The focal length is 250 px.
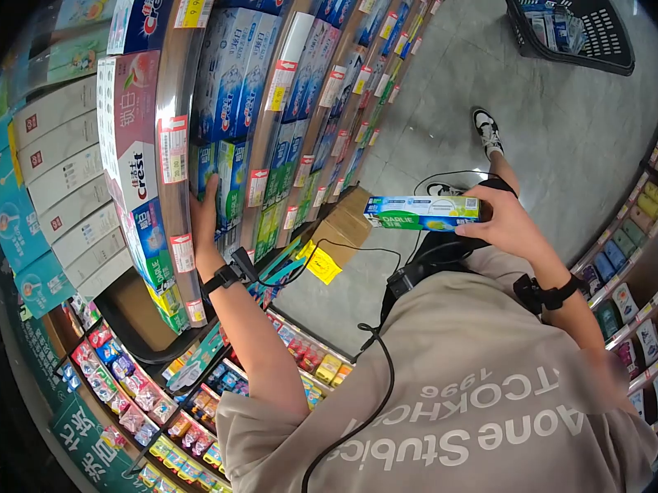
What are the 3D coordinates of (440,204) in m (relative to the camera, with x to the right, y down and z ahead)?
(0.171, -0.065, 0.359)

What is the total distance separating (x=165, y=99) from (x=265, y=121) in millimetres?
217

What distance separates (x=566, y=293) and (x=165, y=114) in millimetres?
570

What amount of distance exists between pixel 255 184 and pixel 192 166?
142 mm

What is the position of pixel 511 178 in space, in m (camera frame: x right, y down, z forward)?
(0.606, -0.233, 0.663)

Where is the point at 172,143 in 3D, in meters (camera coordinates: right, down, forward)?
(-0.193, -0.127, 0.247)

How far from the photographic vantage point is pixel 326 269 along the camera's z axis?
1.219 metres

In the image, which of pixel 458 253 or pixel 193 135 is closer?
pixel 193 135

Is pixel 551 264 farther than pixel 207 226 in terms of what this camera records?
No

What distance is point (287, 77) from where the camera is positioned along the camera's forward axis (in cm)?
34.8

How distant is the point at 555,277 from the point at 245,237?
2.041 feet

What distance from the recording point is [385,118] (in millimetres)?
1142

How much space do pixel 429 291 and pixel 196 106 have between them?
494 millimetres

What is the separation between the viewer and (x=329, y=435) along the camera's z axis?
0.786 feet

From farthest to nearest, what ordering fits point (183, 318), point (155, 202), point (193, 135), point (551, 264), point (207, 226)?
1. point (183, 318)
2. point (207, 226)
3. point (193, 135)
4. point (155, 202)
5. point (551, 264)

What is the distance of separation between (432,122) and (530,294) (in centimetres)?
102.5

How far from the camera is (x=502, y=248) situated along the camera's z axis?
279mm

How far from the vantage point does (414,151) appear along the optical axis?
1169 millimetres

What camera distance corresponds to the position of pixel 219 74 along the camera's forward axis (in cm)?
26.4

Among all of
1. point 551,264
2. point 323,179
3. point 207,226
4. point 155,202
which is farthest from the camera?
point 323,179

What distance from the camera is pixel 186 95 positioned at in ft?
0.707

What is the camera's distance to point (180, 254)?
0.385m
